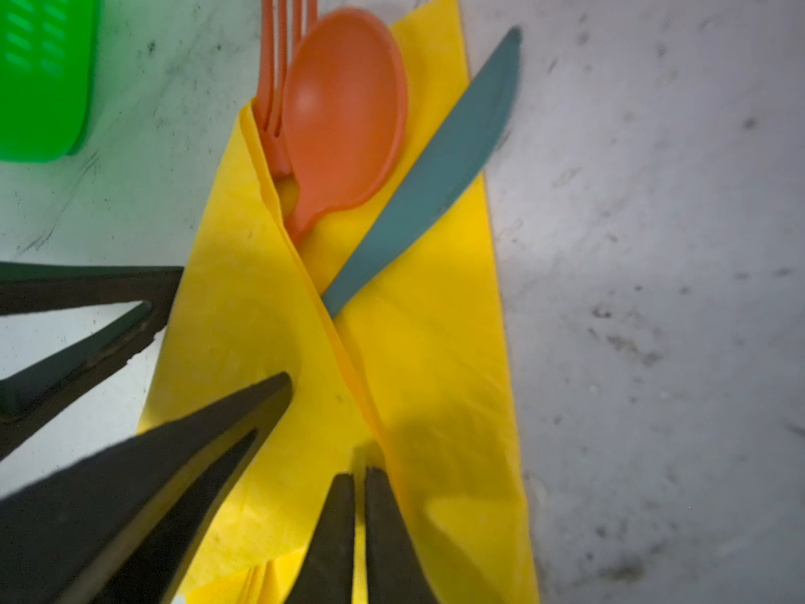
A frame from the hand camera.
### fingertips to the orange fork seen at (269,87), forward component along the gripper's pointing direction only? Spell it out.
Two inches

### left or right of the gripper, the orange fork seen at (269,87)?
Left

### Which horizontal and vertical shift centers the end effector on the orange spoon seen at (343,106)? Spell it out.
Left: zero inches, then up: three inches

